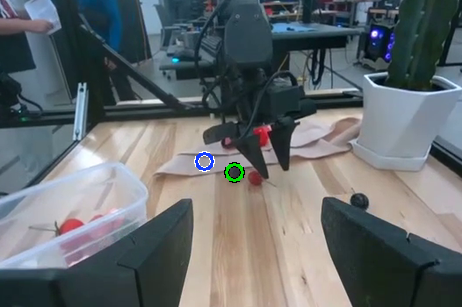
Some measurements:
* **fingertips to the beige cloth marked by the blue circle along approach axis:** 410 mm
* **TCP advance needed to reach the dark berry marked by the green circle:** 355 mm
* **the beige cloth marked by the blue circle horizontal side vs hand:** Left
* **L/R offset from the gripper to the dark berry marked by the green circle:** 4 mm left
